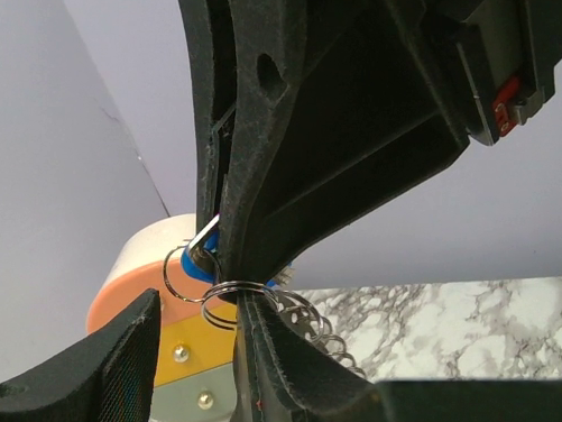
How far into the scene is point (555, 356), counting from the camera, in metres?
0.575 metres

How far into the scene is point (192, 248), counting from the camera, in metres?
0.138 metres

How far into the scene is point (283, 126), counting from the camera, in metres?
0.100 metres

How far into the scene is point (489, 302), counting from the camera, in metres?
0.690 metres

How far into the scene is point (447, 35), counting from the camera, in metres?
0.093 metres

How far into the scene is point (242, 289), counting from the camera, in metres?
0.140 metres

